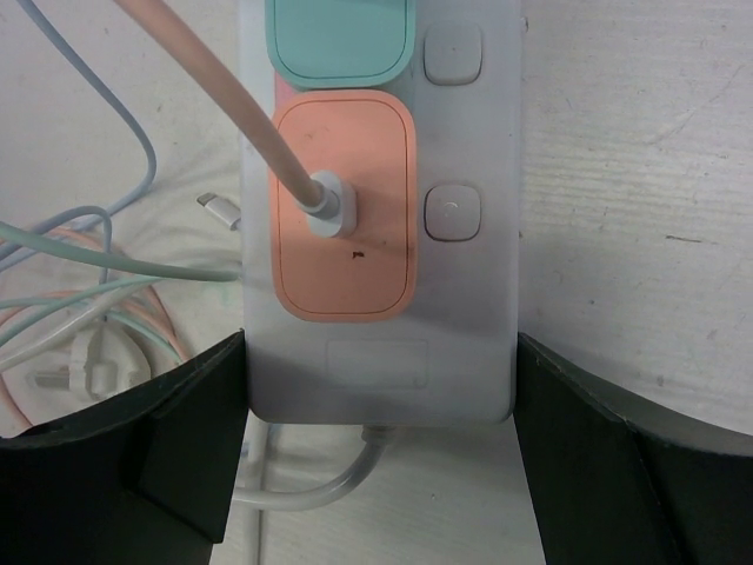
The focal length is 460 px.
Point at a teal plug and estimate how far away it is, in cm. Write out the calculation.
Location: (341, 35)
Endpoints: (267, 44), (412, 44)
Size in pixels = 412 - 267 = 145 px
Actual size ~ 3.4 cm
Distance = focal length * actual size / size in pixels = 460 * 3.4 / 145 = 10.8 cm
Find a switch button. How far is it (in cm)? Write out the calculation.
Location: (453, 212)
Endpoints: (452, 185), (452, 241)
Size in pixels = 241 - 185 = 56 px
Actual size ~ 1.5 cm
Distance = focal length * actual size / size in pixels = 460 * 1.5 / 56 = 12.3 cm
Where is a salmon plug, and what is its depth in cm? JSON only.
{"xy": [353, 271], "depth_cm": 11.1}
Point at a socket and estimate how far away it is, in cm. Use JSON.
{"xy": [471, 318], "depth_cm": 12.6}
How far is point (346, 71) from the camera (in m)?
0.106
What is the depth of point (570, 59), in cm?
14.2
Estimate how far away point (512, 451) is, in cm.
15.9
